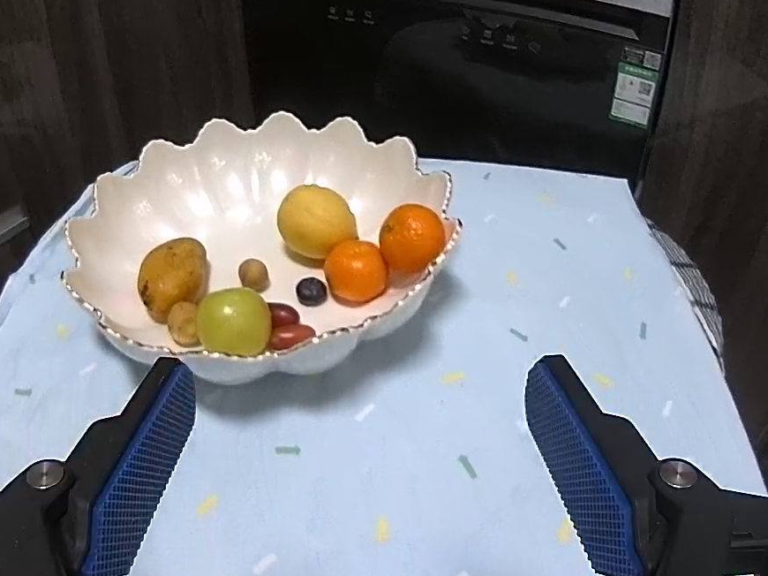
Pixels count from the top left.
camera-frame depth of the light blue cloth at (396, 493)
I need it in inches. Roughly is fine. I'd say 10 inches.
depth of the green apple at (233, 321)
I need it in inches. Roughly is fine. I'd say 12 inches.
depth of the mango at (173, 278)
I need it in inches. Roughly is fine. I'd say 14 inches.
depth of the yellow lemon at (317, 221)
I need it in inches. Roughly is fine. I'd say 15 inches.
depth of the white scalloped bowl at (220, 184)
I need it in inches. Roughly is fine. I'd say 18 inches.
